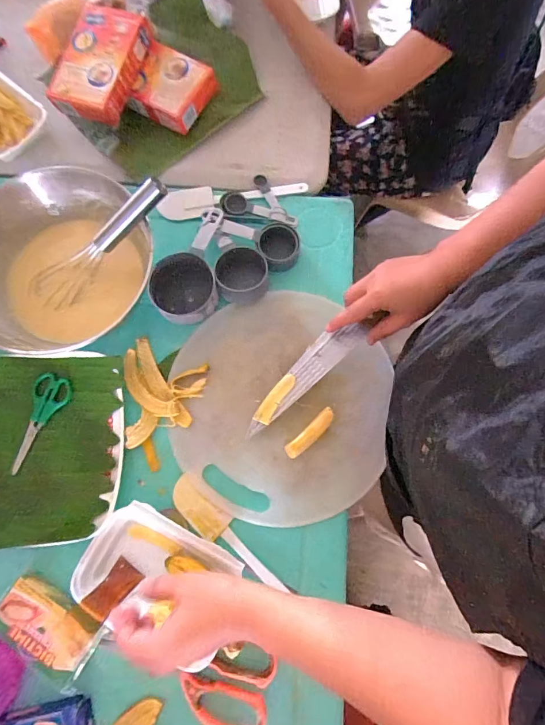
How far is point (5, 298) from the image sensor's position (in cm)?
52.9

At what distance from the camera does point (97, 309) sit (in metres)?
0.553

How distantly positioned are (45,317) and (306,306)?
35.1cm

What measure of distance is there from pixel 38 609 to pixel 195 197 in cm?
57.0

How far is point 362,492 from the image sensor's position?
505mm

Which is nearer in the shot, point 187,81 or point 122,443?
point 122,443

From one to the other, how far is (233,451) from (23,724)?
357mm

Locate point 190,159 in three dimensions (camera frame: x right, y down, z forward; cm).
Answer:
(-12.8, -31.6, 61.6)

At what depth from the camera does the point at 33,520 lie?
49.2 cm

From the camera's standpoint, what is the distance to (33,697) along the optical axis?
0.439m

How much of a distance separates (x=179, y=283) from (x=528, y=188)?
1.369 feet

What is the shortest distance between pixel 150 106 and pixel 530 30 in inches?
26.13

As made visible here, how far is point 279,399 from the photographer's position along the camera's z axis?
49.3 cm

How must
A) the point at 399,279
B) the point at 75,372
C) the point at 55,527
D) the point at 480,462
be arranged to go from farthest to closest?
the point at 75,372, the point at 55,527, the point at 399,279, the point at 480,462

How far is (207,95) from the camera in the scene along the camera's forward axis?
1.972ft

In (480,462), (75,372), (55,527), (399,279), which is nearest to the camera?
(480,462)

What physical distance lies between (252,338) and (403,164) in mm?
655

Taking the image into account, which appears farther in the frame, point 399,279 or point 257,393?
point 257,393

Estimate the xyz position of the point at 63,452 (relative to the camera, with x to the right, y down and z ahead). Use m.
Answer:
(-0.270, 0.116, 0.519)

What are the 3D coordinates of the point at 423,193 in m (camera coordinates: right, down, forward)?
(0.368, -0.412, 0.957)

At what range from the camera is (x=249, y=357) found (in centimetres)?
54.0

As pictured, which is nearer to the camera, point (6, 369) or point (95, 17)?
point (6, 369)

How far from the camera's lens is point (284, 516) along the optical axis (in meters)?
0.494
